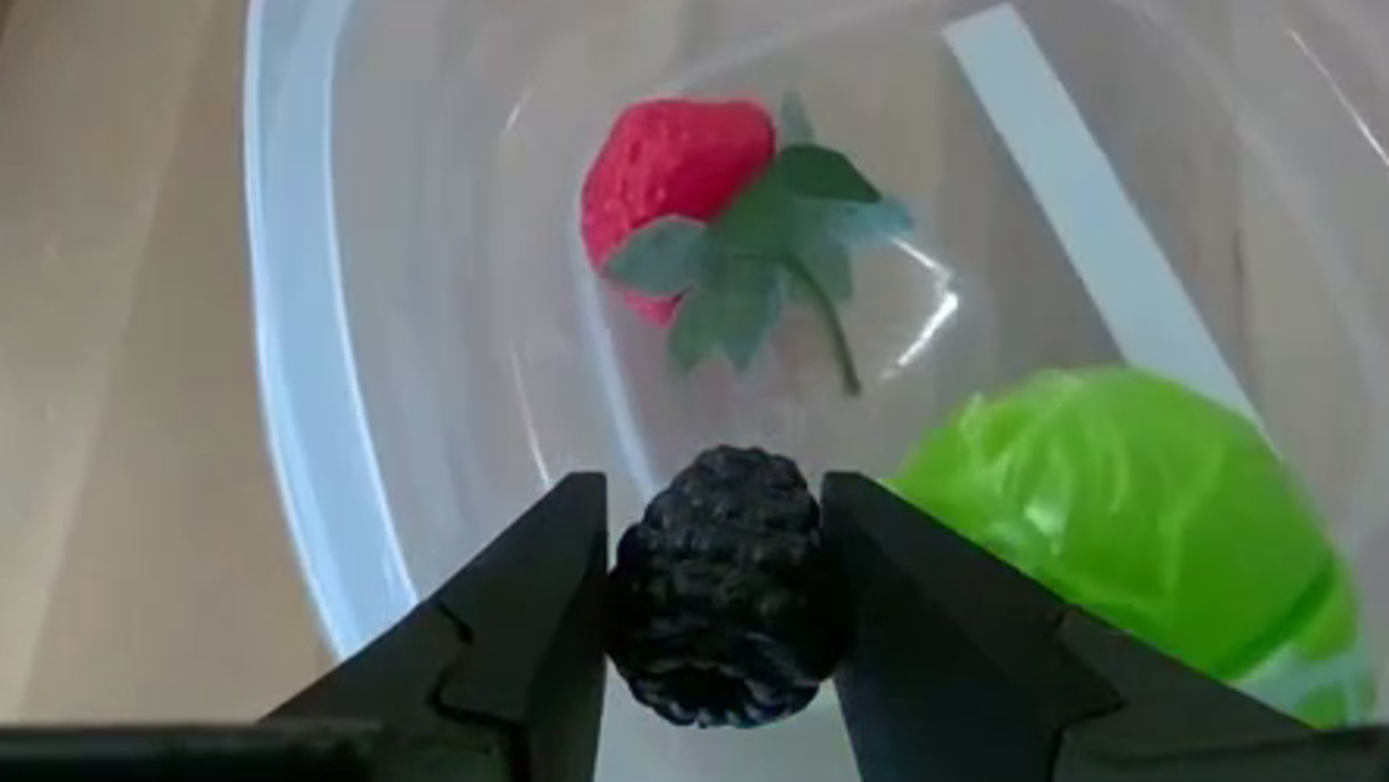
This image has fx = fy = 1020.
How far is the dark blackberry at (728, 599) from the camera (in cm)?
9.8
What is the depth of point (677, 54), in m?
0.172
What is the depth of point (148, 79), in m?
0.188
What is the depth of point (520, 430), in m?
0.157
